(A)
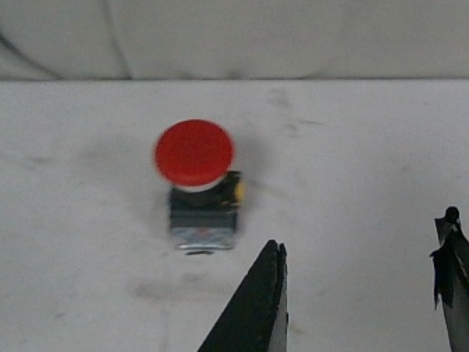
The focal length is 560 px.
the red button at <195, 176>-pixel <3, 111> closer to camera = the red button at <195, 176>
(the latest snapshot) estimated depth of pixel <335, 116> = 367mm
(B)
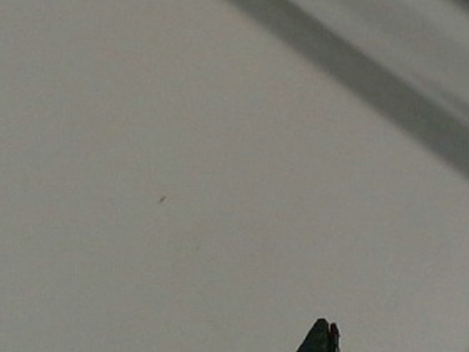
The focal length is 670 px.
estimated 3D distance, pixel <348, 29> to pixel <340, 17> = 23mm
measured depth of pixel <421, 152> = 817mm
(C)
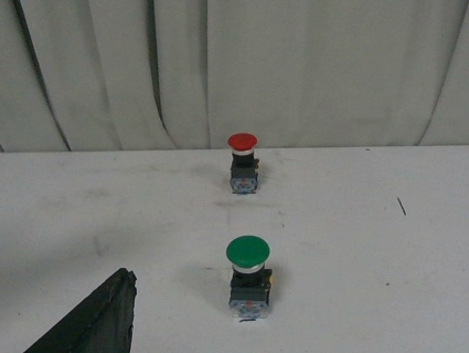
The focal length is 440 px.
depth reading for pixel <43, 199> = 609mm
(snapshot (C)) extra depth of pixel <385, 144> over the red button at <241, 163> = 109mm
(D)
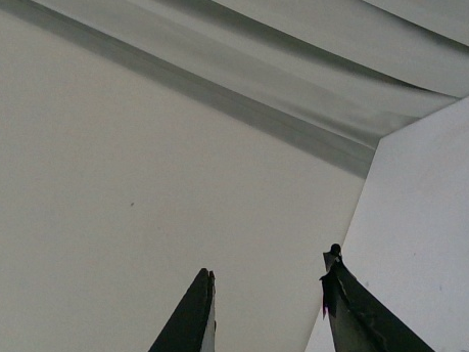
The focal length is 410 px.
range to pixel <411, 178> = 666mm
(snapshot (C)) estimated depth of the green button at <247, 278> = 386mm
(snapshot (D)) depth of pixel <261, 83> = 758mm
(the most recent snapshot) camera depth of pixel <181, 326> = 76mm
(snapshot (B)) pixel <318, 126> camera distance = 818mm
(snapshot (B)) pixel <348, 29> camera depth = 785mm
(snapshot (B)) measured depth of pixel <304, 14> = 820mm
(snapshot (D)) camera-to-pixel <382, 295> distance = 615mm
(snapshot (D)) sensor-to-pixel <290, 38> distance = 582mm
